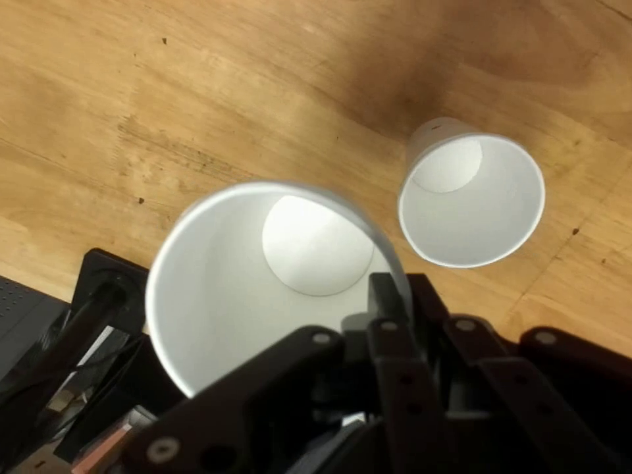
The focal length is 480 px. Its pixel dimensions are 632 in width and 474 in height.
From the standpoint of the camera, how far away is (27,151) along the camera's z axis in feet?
1.423

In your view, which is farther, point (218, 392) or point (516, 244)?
point (516, 244)

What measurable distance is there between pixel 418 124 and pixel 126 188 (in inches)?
10.45

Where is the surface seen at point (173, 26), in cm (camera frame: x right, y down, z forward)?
(-11.1, -16.4, 37.6)

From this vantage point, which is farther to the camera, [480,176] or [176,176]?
[176,176]

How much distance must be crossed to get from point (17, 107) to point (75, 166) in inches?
2.59

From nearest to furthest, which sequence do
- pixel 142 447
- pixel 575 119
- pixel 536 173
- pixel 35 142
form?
pixel 142 447, pixel 536 173, pixel 575 119, pixel 35 142

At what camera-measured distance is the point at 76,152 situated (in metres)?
0.431

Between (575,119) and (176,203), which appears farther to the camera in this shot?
(176,203)

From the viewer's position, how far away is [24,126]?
1.388ft

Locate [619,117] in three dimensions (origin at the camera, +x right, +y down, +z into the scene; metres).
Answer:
(0.237, -0.093, 0.379)

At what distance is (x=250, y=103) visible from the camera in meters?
0.398

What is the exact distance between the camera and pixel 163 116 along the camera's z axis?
409 mm

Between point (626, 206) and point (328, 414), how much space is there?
0.395 meters

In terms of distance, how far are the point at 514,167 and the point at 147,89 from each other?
0.293 m

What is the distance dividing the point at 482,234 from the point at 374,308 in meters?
0.210

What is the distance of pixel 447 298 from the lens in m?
0.467

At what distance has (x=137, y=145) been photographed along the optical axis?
423 millimetres

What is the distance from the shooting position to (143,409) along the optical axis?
1105 mm

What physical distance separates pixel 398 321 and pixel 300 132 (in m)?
0.299

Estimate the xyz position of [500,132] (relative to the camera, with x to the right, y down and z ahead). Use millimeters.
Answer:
(149, -84, 392)

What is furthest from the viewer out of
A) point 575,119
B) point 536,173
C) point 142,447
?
point 575,119

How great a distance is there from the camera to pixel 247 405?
9.5 centimetres
